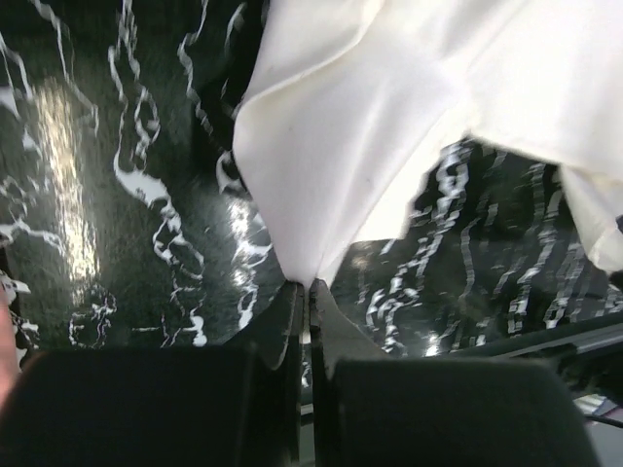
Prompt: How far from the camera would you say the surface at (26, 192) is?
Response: 7.5 inches.

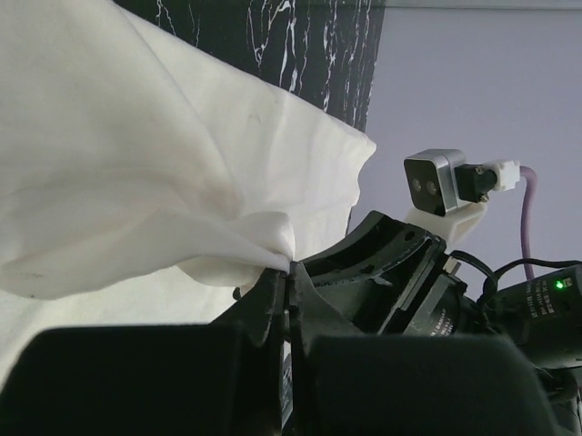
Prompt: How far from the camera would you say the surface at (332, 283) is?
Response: 8.2 inches.

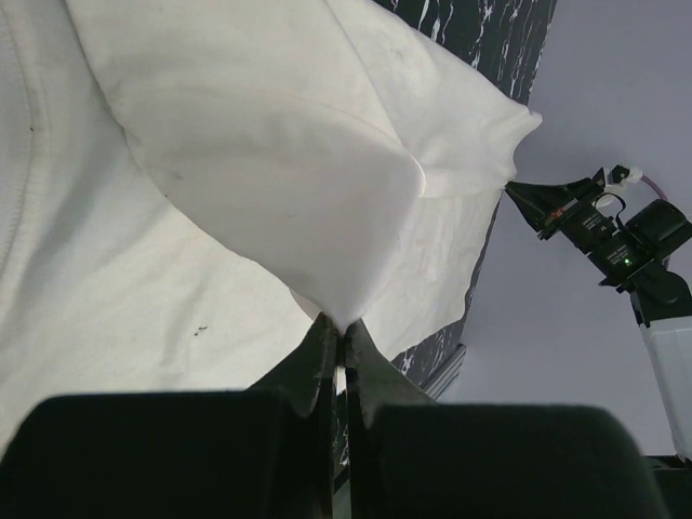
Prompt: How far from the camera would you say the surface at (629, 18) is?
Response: 23.6 inches.

